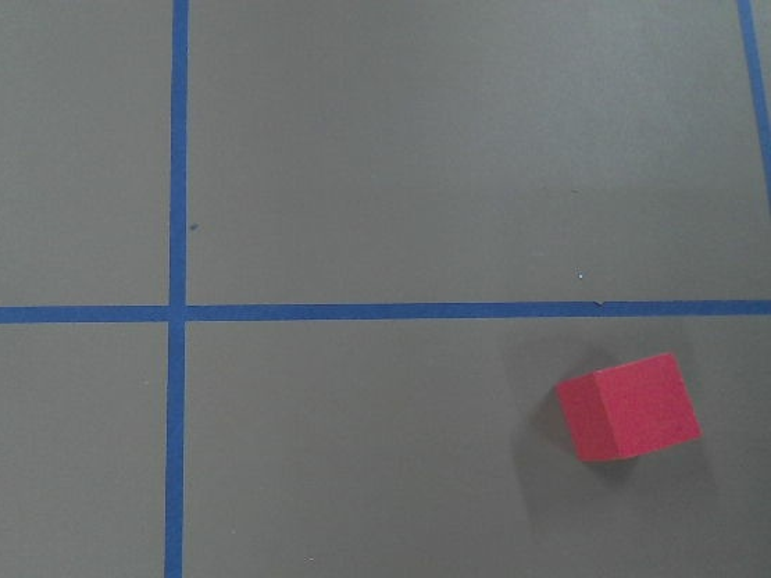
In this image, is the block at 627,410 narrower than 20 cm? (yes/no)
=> yes
